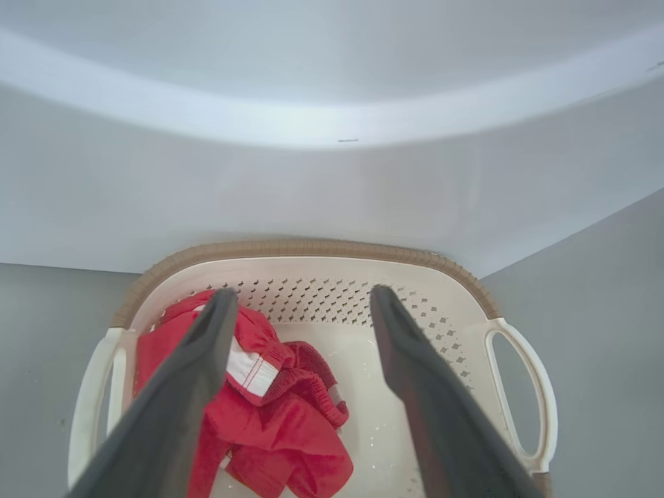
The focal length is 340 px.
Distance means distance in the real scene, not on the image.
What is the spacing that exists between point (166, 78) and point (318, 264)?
17.2 centimetres

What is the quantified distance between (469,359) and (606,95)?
0.212 metres

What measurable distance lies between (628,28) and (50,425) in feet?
1.500

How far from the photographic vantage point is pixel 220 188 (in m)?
0.191

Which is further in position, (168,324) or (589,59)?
(168,324)

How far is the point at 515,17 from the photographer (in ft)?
0.428

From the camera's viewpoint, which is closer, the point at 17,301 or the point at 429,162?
the point at 429,162

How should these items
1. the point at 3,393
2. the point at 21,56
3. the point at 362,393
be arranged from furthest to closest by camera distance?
1. the point at 362,393
2. the point at 3,393
3. the point at 21,56

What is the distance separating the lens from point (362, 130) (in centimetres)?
17.3

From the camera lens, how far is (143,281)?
0.223m

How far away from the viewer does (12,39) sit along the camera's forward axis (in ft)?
0.365

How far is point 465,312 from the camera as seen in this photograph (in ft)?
0.949

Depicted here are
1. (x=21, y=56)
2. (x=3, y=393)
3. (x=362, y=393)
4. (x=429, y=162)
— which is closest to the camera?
(x=21, y=56)

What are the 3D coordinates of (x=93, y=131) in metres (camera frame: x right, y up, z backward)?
(-0.116, 0.057, -0.150)

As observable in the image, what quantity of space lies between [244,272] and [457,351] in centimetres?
19.3

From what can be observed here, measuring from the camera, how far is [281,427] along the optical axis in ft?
0.812

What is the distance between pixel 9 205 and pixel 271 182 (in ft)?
0.547

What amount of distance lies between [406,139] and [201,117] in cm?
10.4

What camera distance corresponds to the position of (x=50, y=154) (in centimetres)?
15.5

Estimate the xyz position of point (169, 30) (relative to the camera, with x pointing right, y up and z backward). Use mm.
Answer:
(-63, 85, -121)

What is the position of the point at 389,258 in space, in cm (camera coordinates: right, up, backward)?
(4.6, -0.8, -27.6)

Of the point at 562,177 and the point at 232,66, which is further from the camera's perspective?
the point at 562,177

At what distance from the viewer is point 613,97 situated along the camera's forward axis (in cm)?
15.3
